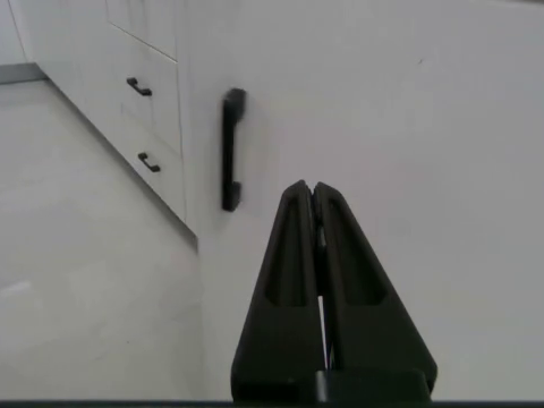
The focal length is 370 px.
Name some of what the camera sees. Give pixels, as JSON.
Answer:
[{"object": "handle", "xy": [231, 150]}]

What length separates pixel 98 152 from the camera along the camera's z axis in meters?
1.432

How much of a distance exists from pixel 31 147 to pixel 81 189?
39.0 centimetres

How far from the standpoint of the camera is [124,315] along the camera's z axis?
0.892 m

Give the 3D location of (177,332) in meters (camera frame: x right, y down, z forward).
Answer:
(-0.220, 0.301, 0.866)

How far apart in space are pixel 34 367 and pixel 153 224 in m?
0.479

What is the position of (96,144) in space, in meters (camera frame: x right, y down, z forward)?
(-0.690, -0.234, 1.475)

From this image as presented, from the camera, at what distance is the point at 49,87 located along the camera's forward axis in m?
1.899

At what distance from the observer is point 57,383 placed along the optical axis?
75.6 cm

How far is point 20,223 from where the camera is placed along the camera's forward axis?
3.658ft

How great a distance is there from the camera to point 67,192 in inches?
48.75

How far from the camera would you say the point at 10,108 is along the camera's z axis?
5.617 feet

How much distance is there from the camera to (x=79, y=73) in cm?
135.1

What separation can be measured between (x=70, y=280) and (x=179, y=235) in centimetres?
30.4

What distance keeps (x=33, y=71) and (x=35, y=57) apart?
7.7cm

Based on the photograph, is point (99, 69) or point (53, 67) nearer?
point (99, 69)

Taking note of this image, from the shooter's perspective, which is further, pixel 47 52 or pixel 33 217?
pixel 47 52

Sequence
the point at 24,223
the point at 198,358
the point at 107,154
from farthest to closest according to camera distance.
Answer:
the point at 107,154, the point at 24,223, the point at 198,358
